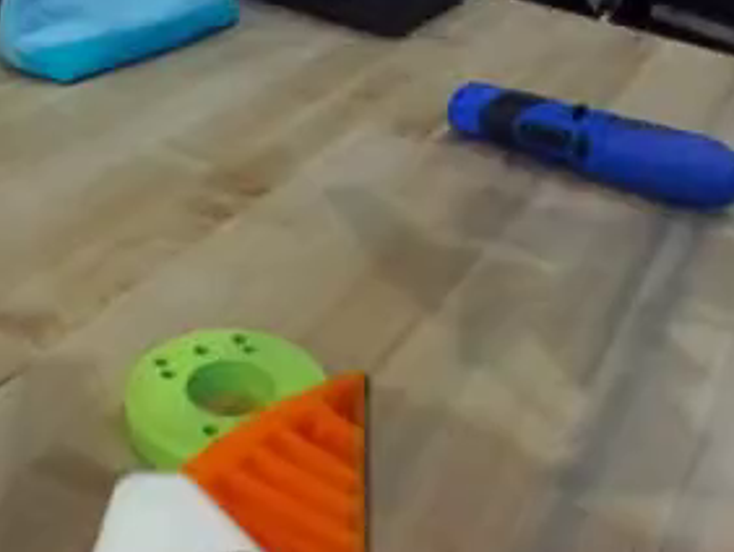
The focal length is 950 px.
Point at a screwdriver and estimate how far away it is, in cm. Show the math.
Location: (667, 165)
Edges: (605, 180), (621, 114)
Span in the image = √((621 − 605)² + (180 − 114)²) = 68 px
Actual span ≈ 4.3 cm
Depth = focal length × actual span / span in the image = 950 × 4.3 / 68 = 60.1 cm
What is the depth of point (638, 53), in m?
0.863
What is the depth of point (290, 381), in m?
0.410
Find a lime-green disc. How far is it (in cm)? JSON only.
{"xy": [217, 373], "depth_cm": 41.8}
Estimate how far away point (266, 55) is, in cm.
75.7
